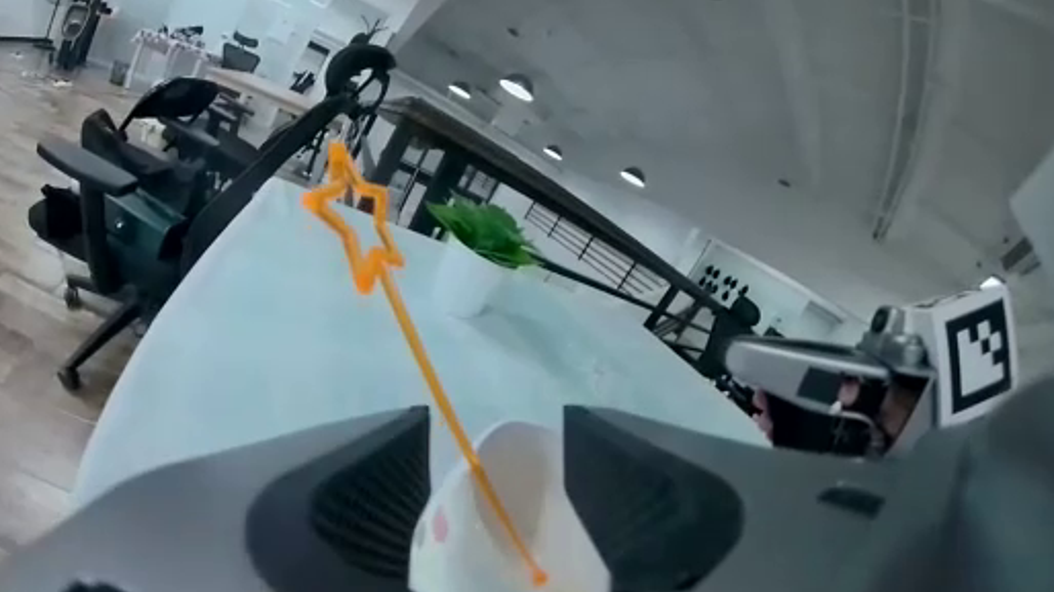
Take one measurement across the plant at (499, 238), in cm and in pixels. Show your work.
Actual size: about 13.3 cm
Opposite edges: (452, 203), (532, 263)
Apparent size = sqrt((532 - 452)^2 + (263 - 203)^2) = 100 px
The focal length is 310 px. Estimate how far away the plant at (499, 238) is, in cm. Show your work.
Depth = focal length * actual size / apparent size = 310 * 13.3 / 100 = 41.2 cm
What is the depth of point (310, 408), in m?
0.184
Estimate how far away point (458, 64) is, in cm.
598.5
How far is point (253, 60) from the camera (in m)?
2.630
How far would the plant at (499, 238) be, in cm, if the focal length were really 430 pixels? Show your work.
Depth = focal length * actual size / apparent size = 430 * 13.3 / 100 = 57.2 cm
